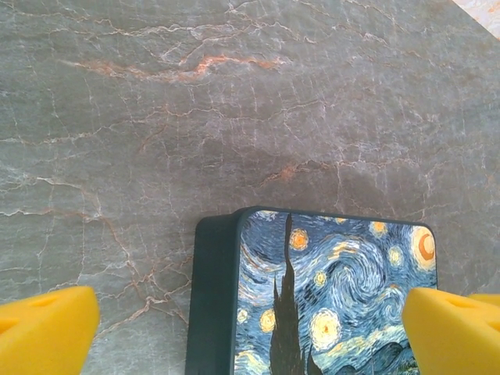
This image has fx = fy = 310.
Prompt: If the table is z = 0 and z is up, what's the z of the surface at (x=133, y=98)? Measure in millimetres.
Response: approximately 0 mm

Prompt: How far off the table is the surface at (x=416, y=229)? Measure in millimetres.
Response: approximately 76 mm

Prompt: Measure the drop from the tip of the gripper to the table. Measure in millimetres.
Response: approximately 134 mm

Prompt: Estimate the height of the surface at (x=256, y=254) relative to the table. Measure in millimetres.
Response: approximately 75 mm

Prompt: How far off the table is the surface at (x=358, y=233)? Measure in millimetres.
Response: approximately 76 mm

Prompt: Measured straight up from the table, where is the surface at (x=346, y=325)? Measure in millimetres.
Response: approximately 75 mm

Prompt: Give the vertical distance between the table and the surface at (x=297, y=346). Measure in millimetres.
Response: approximately 75 mm

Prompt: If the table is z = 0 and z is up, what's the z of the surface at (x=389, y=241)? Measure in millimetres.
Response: approximately 76 mm

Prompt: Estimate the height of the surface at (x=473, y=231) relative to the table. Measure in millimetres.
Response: approximately 0 mm

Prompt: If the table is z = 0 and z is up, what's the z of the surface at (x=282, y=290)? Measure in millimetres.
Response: approximately 75 mm

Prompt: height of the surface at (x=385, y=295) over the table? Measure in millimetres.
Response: approximately 76 mm

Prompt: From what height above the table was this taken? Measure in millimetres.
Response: approximately 220 mm

